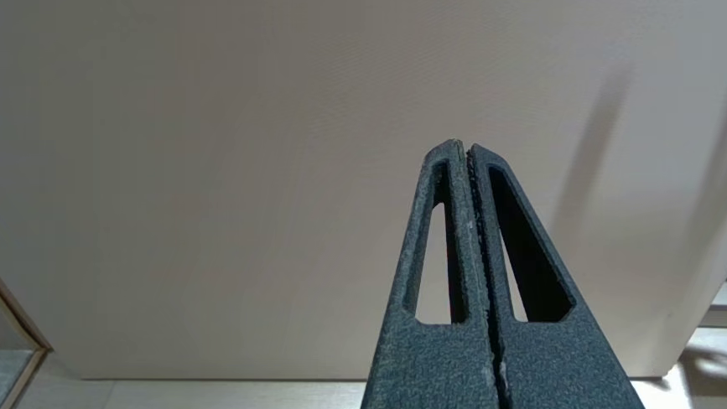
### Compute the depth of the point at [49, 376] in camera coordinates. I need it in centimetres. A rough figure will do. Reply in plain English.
The distance between the lens and the point at [49, 376] is 92 cm.

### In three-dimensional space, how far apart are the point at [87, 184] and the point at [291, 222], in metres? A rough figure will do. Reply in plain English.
A string stretched from the point at [87, 184] to the point at [291, 222] would measure 0.22 m.

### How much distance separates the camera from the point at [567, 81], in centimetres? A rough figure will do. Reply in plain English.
The camera sees the point at [567, 81] at a depth of 50 cm.

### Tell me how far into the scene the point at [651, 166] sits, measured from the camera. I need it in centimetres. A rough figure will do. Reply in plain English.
The depth of the point at [651, 166] is 56 cm.

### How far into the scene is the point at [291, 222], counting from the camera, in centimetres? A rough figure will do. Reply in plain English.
The point at [291, 222] is at a depth of 64 cm.

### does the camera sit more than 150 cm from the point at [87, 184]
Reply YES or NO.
NO

